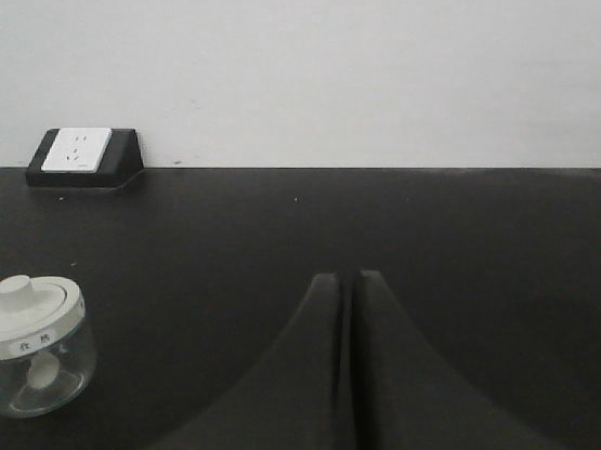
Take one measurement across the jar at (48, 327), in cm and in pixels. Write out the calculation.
Real span ≈ 10.1 cm
Edges: (48, 277), (48, 411)
Apparent span = 411 - 277 = 134 px
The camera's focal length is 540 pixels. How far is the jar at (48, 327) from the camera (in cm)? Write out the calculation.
Depth = focal length · real span / apparent span = 540 · 10.1 / 134 = 40.7 cm
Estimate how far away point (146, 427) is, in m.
0.402
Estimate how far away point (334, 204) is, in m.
0.744
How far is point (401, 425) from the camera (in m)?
0.066
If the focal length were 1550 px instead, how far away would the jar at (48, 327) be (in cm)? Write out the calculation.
Depth = focal length · real span / apparent span = 1550 · 10.1 / 134 = 116.8 cm
